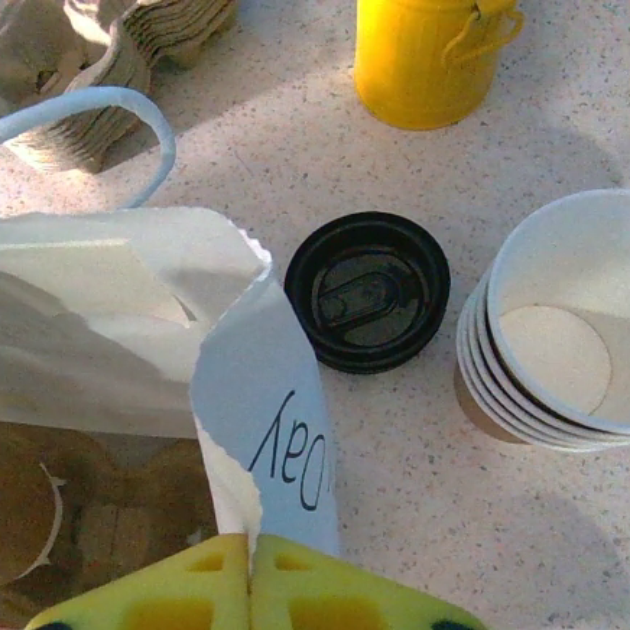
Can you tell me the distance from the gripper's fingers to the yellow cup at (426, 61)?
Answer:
That's about 0.318 m.
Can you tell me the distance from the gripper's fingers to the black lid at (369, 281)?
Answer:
That's about 0.258 m.
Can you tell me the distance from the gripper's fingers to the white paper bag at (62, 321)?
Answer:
That's about 0.127 m.
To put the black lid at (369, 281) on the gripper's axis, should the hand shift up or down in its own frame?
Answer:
The gripper should go down.
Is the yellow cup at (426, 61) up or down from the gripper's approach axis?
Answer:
The gripper should go up.
